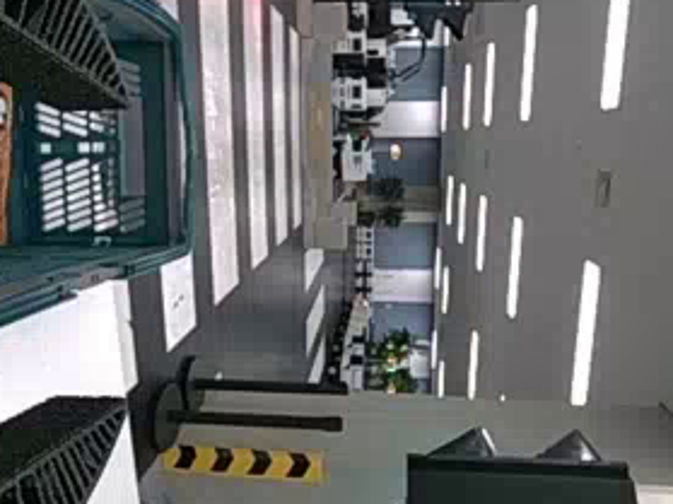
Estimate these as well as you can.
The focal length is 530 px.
From the point at (237, 377), how far is the point at (568, 218) in cm? Round it.
=> 316
Depth estimate for the point at (6, 362), please. Give it in cm. Round it.
=> 46
What's the distance to the point at (237, 377) from the camera position in cm? Round it.
=> 388
Give me the depth of the point at (515, 97). Give it in cm. Round it.
=> 667
